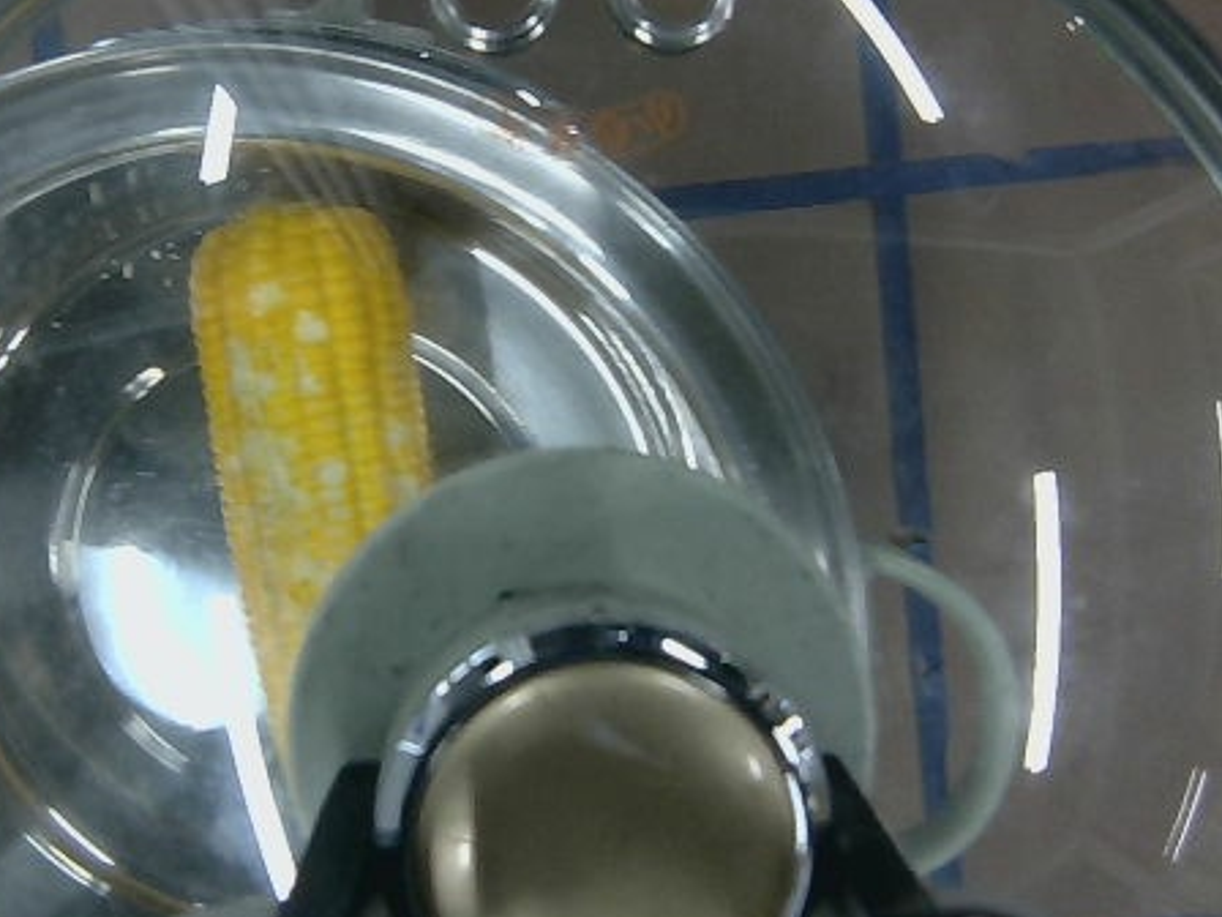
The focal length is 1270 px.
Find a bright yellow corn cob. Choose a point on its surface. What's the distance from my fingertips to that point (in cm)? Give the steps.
Where the fingertips would meet: pixel (584, 825), depth ≈ 16.0 cm
Bright yellow corn cob: pixel (301, 307), depth ≈ 27.9 cm
Forward = object depth - fingertip depth = 27.9 - 16.0 = 11.9 cm
Right of the fingertips ≈ -5.4 cm
Down from the fingertips ≈ -7.1 cm
Straight-line distance = sqrt(forward^2 + right^2 + down^2) = sqrt(11.9^2 + (-5.4)^2 + (-7.1)^2) = 14.9 cm
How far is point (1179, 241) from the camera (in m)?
0.370
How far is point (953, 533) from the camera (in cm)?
37.6
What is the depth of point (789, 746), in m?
0.128
